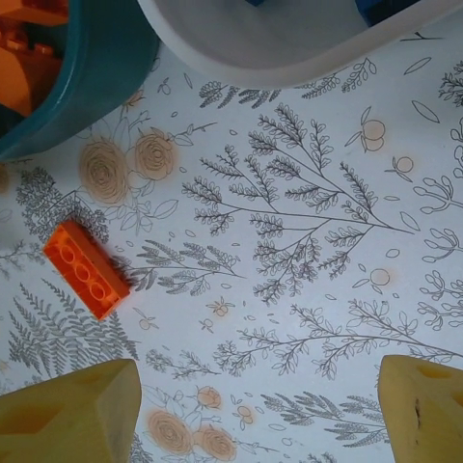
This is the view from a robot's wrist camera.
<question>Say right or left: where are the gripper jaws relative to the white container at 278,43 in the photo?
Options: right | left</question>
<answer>left</answer>
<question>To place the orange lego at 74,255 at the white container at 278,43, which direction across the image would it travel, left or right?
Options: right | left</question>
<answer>right</answer>
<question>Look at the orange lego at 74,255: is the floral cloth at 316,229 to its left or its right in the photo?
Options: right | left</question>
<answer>right</answer>
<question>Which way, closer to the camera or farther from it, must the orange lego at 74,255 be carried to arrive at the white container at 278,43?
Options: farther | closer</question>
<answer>closer</answer>
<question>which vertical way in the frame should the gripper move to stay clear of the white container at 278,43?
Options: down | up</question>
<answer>down</answer>
